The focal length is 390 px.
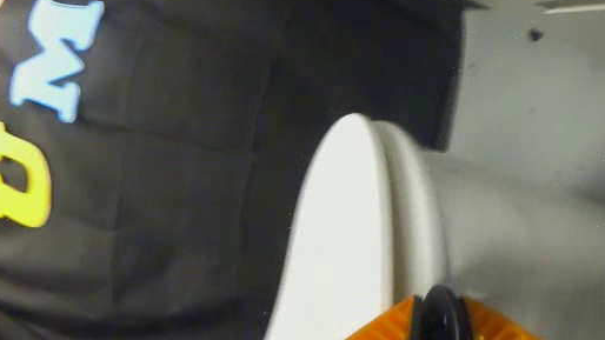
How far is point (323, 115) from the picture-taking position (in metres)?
1.091

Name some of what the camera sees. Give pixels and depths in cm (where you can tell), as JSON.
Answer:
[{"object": "toilet lid", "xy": [339, 242]}, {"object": "black cloth wall", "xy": [168, 172], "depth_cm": 103.9}]

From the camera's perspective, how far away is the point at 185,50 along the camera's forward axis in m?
1.007

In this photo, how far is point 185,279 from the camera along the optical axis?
1069 mm

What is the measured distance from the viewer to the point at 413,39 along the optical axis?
43.83 inches

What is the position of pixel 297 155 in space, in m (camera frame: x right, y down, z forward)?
(-0.016, -0.044, 1.093)

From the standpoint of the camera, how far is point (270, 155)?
3.541ft

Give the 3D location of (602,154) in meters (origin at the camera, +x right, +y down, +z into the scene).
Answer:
(0.533, -0.023, 0.543)

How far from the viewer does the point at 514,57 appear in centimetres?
83.8

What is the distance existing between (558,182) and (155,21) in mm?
1125

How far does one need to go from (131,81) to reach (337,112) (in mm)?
613

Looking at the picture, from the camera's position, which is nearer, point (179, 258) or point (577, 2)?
point (577, 2)

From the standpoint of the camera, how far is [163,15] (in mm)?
981

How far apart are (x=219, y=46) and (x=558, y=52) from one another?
880mm

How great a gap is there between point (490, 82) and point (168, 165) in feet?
3.020

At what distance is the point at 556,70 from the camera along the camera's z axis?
688 mm

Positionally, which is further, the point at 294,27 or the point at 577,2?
the point at 294,27
